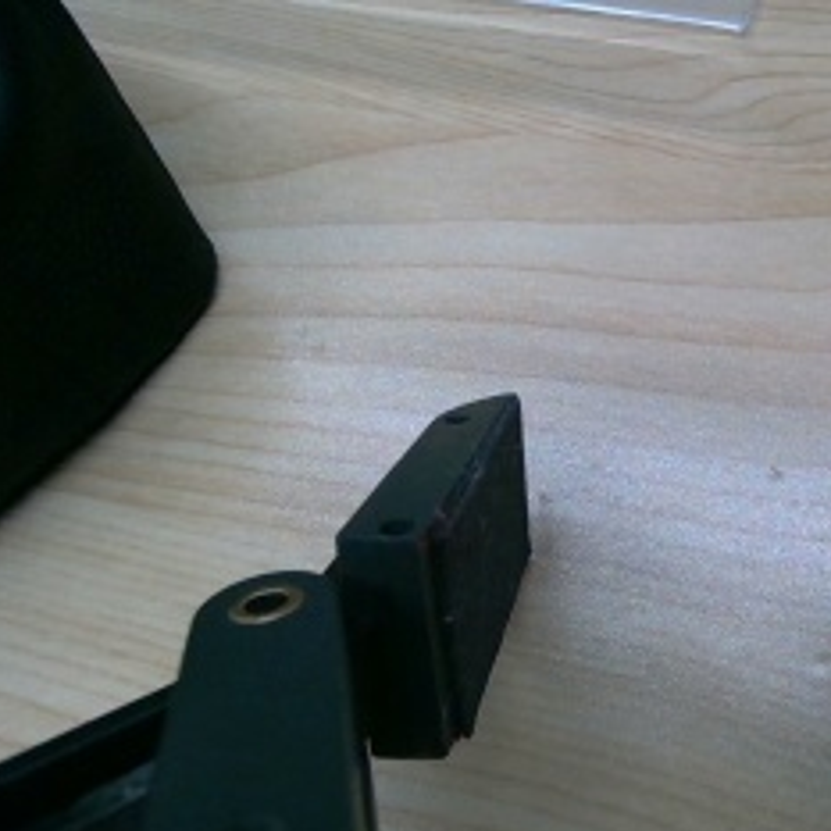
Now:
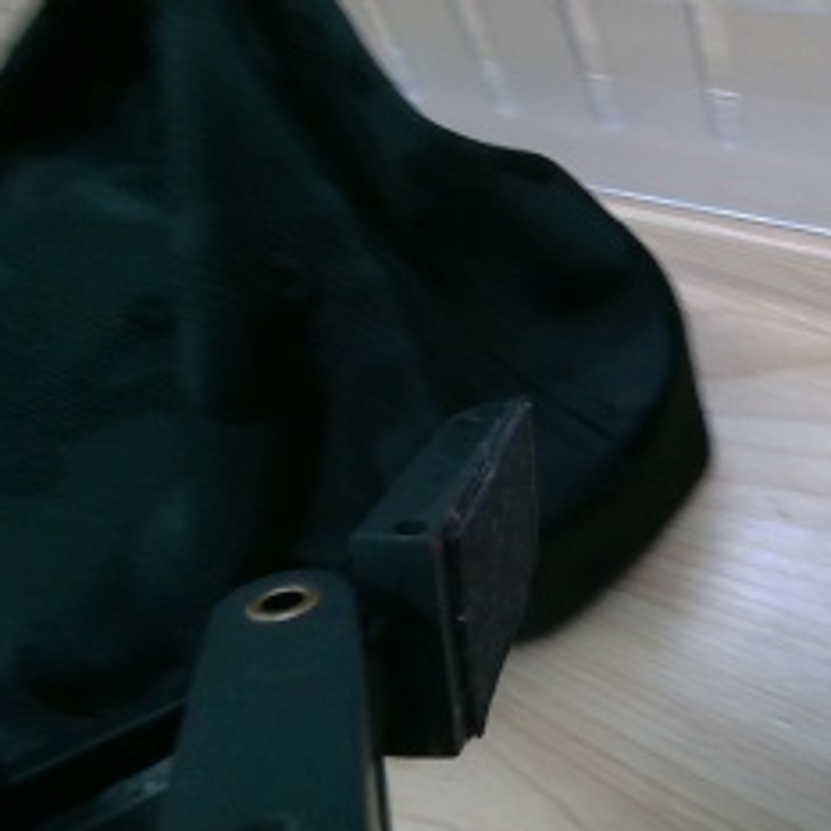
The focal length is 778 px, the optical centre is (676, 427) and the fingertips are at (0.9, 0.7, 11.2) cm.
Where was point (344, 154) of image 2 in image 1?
out of view
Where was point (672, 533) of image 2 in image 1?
[150, 396]
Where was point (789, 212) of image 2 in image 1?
out of view
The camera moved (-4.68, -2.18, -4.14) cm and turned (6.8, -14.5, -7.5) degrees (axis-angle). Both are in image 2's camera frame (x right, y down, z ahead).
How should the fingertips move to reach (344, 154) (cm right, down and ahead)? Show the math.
In image 1: out of view, so can't triangulate
Depth ~ 14.3 cm
Right of the camera = (x - centre x) * depth / focal length = (344 - 676) * 14.3 / 778 = -6.1 cm
Down from the camera = (y - centre y) * depth / focal length = (154 - 427) * 14.3 / 778 = -5.0 cm
Offset = (right, down, depth) - fingertips = (-6.1, -5.0, 14.3) - (0.9, 0.7, 11.2) = (-7.0, -5.7, 3.1) cm
If I closed now, would that point be between the fingertips? no
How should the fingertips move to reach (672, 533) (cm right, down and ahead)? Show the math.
In image 1: (150, 396)
Lens distortion: small
Without the rotation = (150, 396) rotated by (-6.8, 14.5, 7.5) degrees = (402, 439)
Disparity in x = 402 - 672 = -270 px
Pixels from centre = 402 - 676 = -274 px
Depth = (focal length * move right - pixels from centre * move ahead) / disparity = (778 * (-4.68) - (-274) * (-4.14)) / (-270) = (-3641.04 - 1134.36) / (-270) = -4775.4 / (-270) = 17.7 cm
Right of the camera = (x - centre x) * depth / focal length = (672 - 676) * 17.7 / 778 = -0.1 cm
Down from the camera = (y - centre y) * depth / focal length = (533 - 427) * 17.7 / 778 = 2.4 cm
Offset = (right, down, depth) - fingertips = (-0.1, 2.4, 17.7) - (0.9, 0.7, 11.2) = (-1.0, 1.7, 6.5) cm
If I closed now, would that point be between the fingertips? no
